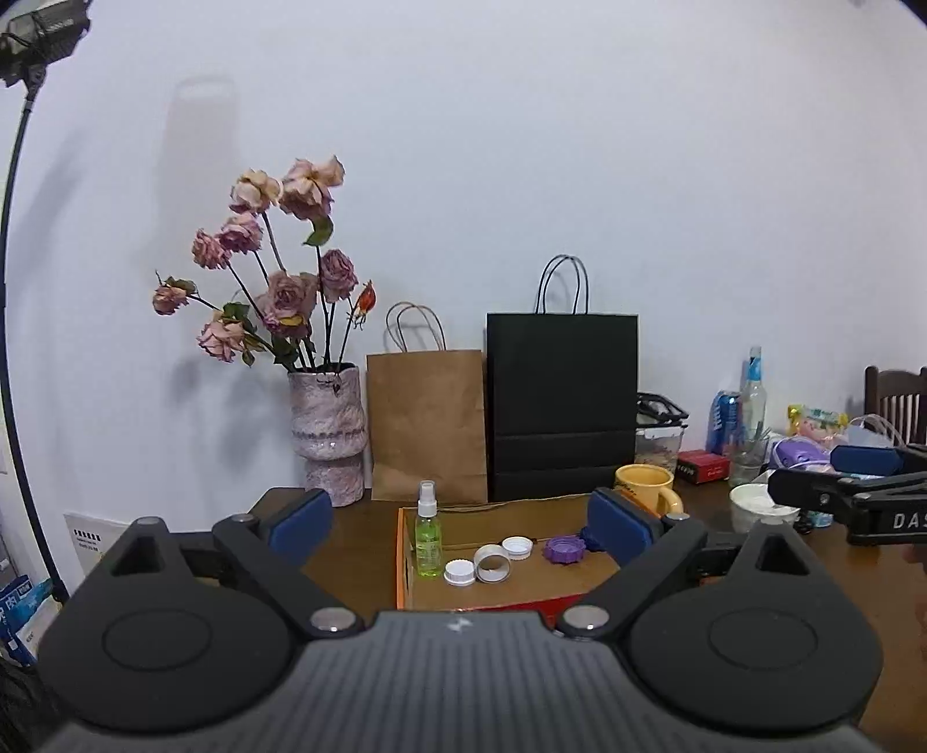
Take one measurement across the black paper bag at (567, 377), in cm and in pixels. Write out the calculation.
Physical size ≈ 26.0 cm
Edges: (486, 377), (637, 377)
Apparent size = 637 − 486 = 151 px
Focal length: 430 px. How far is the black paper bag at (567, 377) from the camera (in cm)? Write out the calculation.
Distance = focal length × physical size / apparent size = 430 × 26.0 / 151 = 74.0 cm
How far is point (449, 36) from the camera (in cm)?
68.8
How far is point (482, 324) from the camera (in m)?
0.79
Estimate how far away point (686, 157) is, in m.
0.75
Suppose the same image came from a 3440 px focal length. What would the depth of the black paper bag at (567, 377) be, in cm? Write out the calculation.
Distance = focal length × physical size / apparent size = 3440 × 26.0 / 151 = 592.3 cm
